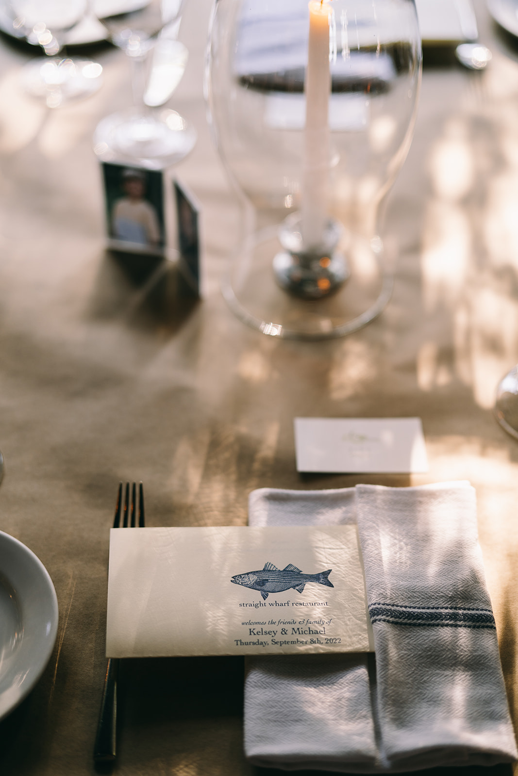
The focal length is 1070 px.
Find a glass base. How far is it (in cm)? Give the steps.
Location: (307, 313)
Edges: (223, 291), (391, 291)
Apparent span = 391 − 223 = 168 px
Actual span ≈ 13.7 cm
Distance = focal length × actual span / apparent span = 1070 × 13.7 / 168 = 87.3 cm
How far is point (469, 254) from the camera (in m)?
0.91
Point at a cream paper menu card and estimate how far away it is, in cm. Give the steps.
Location: (237, 590)
Edges: (108, 593), (362, 590)
Apparent span = √((362 − 108)² + (593 − 590)²) = 254 px
Actual span ≈ 15.3 cm
Distance = focal length × actual span / apparent span = 1070 × 15.3 / 254 = 64.5 cm
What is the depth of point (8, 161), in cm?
100.1
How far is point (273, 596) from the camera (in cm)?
64.2
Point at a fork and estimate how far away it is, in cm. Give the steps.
Location: (112, 667)
Edges: (102, 762), (133, 483)
Apparent span = √((133 − 102)² + (762 − 483)²) = 281 px
Actual span ≈ 16.1 cm
Distance = focal length × actual span / apparent span = 1070 × 16.1 / 281 = 61.3 cm
